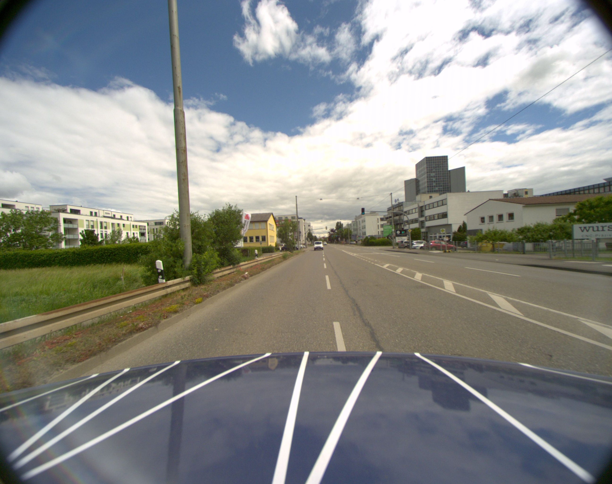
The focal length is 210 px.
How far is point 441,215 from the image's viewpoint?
6301cm

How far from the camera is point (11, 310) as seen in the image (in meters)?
8.59

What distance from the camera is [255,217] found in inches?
2247

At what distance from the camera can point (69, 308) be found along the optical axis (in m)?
8.92

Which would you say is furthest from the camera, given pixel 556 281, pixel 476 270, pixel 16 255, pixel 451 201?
pixel 451 201

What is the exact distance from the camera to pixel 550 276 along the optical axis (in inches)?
349

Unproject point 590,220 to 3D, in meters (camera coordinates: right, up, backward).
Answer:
(30.79, 2.62, -23.33)

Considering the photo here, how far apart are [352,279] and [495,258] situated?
13.7m

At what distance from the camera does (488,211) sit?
3713 cm

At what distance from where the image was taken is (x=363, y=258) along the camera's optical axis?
1961cm

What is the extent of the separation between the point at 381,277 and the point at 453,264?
7.76 metres

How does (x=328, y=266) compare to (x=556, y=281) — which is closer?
(x=556, y=281)

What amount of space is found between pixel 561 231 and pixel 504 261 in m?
16.4

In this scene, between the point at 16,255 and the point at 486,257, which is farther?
the point at 16,255

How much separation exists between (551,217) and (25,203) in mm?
127773

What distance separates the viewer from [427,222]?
219ft

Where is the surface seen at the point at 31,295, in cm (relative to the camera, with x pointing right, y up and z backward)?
(-1432, -264, -1119)

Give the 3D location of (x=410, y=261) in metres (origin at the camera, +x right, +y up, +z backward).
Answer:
(8.05, -1.30, -16.71)

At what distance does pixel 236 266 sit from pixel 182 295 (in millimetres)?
3910

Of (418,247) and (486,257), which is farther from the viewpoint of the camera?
(418,247)

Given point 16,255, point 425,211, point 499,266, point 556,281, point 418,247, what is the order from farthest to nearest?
point 425,211 → point 16,255 → point 418,247 → point 499,266 → point 556,281

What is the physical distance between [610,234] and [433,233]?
192ft

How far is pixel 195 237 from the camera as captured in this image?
6.84 m
